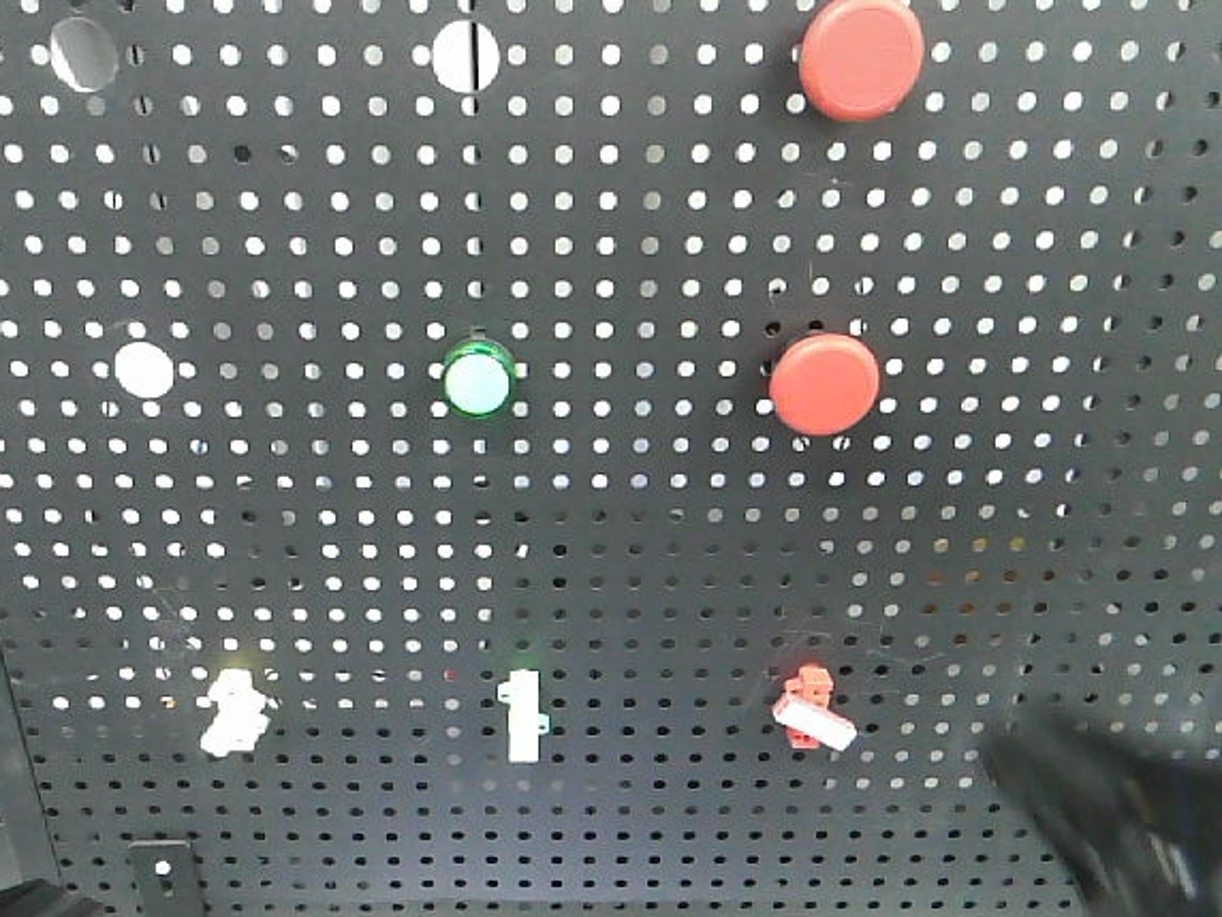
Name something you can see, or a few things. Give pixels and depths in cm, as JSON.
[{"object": "green round push button", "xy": [479, 379], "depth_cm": 38.9}]
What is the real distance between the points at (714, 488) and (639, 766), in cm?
14.4
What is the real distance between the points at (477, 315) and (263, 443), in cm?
9.9
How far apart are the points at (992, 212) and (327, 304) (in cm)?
24.4
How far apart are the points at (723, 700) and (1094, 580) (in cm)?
16.5
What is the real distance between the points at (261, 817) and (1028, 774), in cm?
33.7
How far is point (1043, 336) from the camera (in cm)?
39.9
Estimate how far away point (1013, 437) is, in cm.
41.7
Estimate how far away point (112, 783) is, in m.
0.497
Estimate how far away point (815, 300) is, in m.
0.390
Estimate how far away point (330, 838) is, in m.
0.508
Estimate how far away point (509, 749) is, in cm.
47.7
